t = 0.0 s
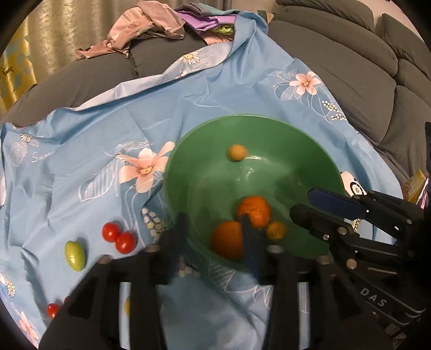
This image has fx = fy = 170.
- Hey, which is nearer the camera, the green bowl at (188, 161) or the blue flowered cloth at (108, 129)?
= green bowl
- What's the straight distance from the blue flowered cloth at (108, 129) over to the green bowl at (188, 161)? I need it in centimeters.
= 27.7
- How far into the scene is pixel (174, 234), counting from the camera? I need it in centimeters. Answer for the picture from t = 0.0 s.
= 9.1
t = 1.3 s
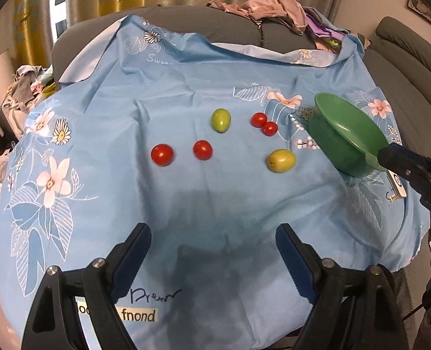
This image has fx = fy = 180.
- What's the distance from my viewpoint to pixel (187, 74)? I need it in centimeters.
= 42.9
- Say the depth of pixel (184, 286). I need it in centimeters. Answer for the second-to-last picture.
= 13.8
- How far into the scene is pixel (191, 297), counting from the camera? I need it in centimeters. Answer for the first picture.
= 13.3
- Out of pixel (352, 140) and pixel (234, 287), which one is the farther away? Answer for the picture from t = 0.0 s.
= pixel (352, 140)
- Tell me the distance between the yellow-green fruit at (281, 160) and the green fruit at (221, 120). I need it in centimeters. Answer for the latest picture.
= 11.7
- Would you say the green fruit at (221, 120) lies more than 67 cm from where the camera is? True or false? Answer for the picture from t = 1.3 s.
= False
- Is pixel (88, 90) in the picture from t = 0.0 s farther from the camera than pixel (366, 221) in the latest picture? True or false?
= True
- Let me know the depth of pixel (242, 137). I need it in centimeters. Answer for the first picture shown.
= 24.5
